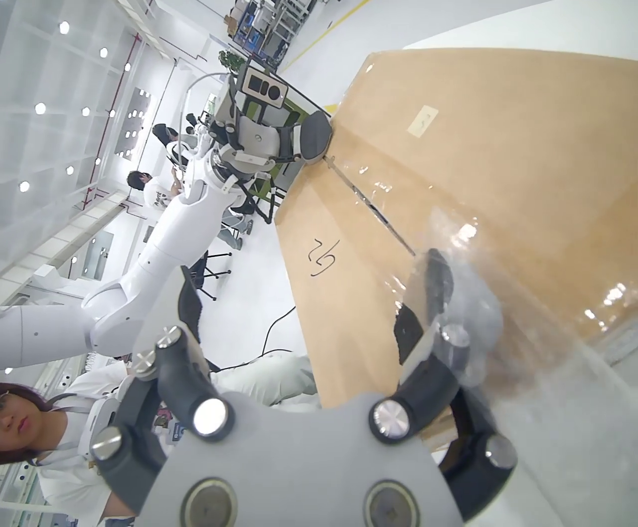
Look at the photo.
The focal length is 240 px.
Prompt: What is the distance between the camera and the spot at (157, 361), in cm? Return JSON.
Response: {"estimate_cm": 7.5}

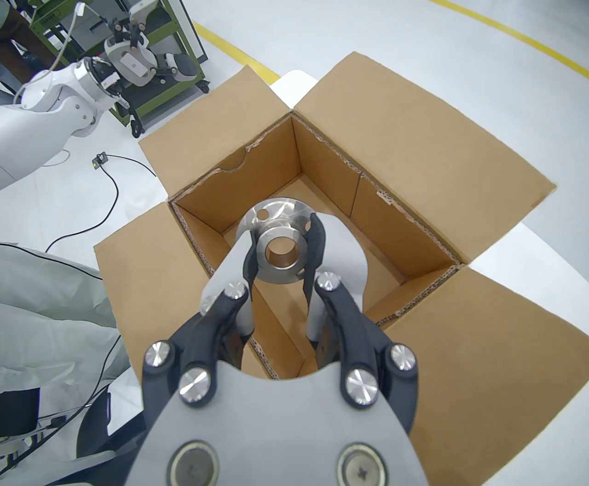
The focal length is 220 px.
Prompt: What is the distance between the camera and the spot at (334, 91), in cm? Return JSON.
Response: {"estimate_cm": 30.5}

